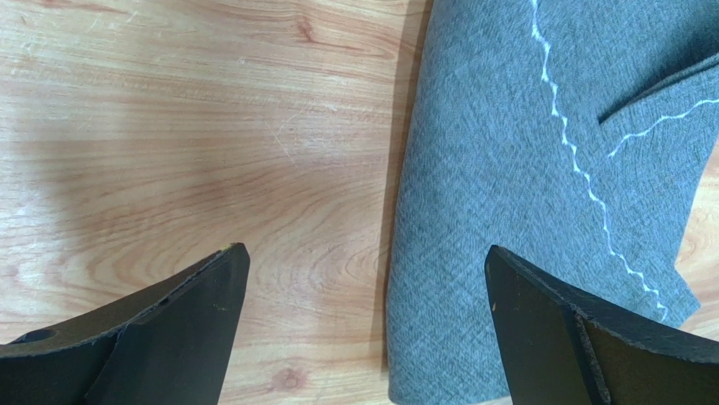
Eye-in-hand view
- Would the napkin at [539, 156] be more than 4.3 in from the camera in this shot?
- yes
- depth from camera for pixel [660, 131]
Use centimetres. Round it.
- Estimated at 25 cm.
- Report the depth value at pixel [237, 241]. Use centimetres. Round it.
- Roughly 17 cm.
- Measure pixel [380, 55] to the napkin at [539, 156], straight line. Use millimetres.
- About 100 mm, straight-line.
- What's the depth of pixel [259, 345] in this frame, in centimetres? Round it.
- About 18 cm from the camera.
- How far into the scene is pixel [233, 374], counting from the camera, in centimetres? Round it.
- It's about 18 cm away.
